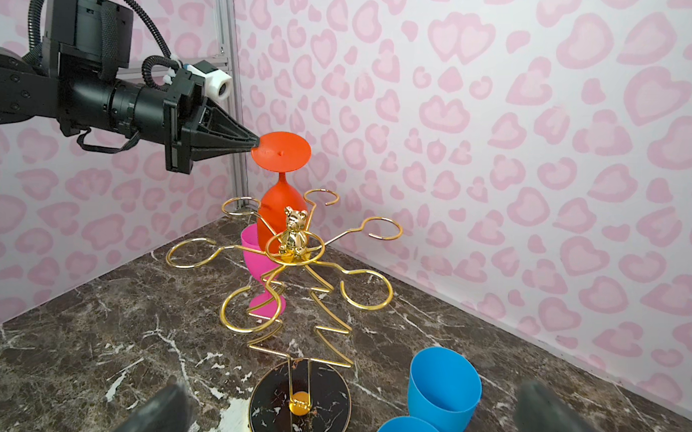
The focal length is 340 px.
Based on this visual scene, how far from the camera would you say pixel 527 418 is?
9.0 cm

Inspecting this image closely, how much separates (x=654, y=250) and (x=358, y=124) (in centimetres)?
58.3

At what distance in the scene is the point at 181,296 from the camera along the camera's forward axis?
2.363ft

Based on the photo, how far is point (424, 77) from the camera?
2.157 ft

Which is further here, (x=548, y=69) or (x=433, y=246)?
(x=433, y=246)

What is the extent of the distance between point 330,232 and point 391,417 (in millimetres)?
493

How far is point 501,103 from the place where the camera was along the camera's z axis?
0.599 m

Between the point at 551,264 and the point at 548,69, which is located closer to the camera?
the point at 548,69

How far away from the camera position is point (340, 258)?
861mm

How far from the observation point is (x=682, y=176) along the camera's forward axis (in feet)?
1.618

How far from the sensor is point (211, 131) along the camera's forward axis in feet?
1.291

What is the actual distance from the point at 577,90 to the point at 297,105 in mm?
597

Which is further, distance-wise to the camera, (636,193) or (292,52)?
(292,52)

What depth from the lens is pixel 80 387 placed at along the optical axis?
1.786 ft

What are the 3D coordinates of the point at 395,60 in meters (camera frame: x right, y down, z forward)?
(0.102, -0.294, 0.678)

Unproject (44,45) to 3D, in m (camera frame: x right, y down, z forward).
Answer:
(-0.295, -0.156, 0.330)

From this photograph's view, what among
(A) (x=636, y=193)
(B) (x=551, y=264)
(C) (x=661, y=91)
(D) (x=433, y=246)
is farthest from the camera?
(D) (x=433, y=246)

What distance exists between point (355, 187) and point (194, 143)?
0.496 m

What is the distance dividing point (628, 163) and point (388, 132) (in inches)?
16.69

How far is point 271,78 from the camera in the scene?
2.862ft

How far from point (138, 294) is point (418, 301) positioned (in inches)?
23.70

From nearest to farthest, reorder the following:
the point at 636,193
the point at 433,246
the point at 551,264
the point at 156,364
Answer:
the point at 636,193
the point at 156,364
the point at 551,264
the point at 433,246

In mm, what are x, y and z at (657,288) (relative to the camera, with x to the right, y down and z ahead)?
(520, 113, 557)
